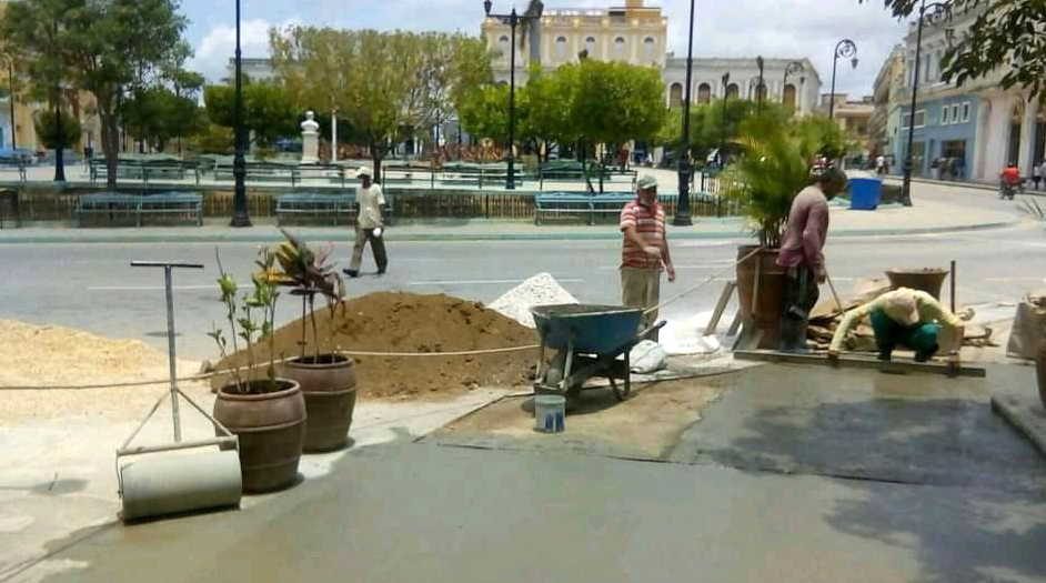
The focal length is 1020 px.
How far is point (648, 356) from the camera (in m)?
8.742
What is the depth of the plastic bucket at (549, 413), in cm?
683.6
